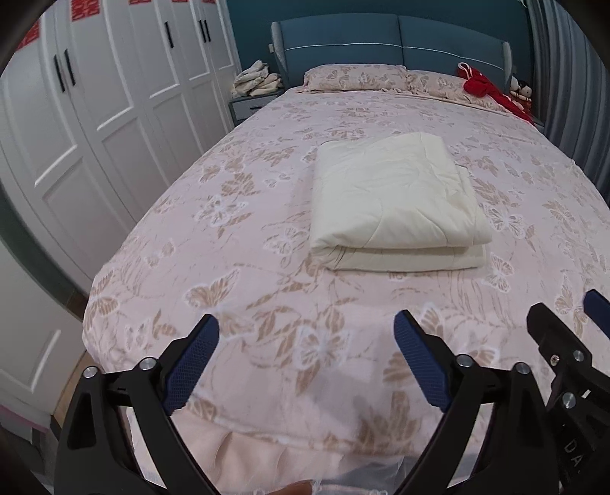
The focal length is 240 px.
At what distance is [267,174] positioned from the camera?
0.55 m

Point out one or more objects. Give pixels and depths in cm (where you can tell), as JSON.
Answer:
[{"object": "blue headboard", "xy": [389, 46]}, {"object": "cream quilted blanket", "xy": [393, 202], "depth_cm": 26.1}, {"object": "pink floral bed", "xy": [267, 213], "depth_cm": 44.5}]

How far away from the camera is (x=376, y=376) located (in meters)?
0.23

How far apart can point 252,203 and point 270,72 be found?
1.80 m

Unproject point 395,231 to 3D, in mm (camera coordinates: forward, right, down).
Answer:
(257, 104, -18)

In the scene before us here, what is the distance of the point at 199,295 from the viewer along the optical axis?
12.83 inches

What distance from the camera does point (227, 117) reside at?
1.67 meters

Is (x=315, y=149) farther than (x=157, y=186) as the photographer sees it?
No

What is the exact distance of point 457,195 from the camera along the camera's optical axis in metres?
0.25

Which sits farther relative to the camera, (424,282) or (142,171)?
(142,171)

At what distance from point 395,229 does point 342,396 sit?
0.646ft

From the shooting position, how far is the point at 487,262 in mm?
295

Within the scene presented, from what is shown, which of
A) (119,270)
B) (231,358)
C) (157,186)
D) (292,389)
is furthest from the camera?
(157,186)

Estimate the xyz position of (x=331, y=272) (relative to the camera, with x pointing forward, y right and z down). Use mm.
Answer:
(333, 37, 35)

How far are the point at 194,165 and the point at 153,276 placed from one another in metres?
0.46

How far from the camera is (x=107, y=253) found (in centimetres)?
83.1

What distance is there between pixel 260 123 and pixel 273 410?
3.204 ft

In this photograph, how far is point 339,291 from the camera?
12.15 inches
